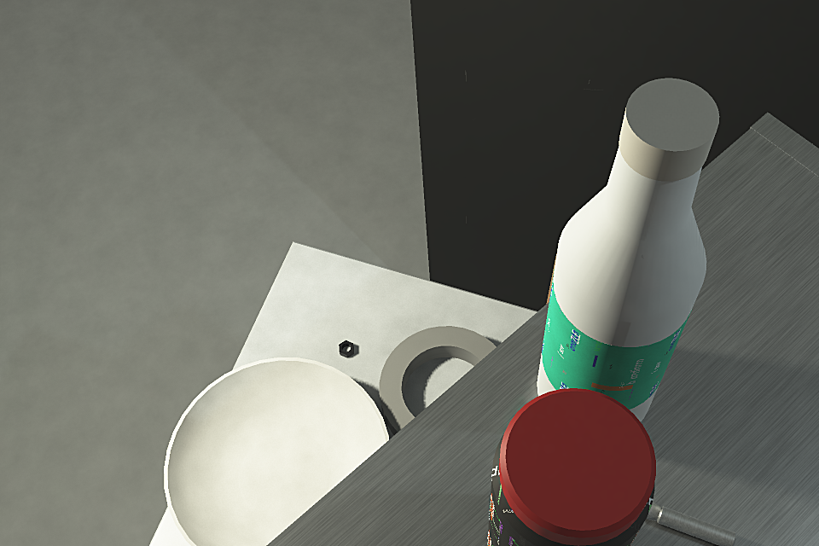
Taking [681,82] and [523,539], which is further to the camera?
[523,539]

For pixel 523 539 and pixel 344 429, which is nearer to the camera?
pixel 523 539

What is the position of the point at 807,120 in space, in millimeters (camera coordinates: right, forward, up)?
(437, 1091, 167)

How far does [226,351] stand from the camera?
5.956 ft

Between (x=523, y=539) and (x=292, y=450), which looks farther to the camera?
(x=292, y=450)

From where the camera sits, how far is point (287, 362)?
84.6 centimetres

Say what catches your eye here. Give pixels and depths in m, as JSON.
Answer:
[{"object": "bottle", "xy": [633, 253], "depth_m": 0.369}, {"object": "jar", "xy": [572, 473], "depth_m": 0.351}]

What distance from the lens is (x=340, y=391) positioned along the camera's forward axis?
843 mm

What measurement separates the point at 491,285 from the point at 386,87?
2.040ft

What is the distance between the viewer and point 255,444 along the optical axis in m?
0.849

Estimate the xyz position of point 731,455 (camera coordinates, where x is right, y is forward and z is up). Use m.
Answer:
(0.163, 0.504, -0.093)

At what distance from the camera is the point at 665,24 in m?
1.042

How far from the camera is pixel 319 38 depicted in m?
2.172

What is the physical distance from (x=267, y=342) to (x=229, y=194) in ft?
3.703

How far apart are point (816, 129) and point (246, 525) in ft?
2.441

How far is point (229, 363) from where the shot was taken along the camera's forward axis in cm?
180.3

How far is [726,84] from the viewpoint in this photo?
108.7 centimetres

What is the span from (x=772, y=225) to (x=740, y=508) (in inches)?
6.65
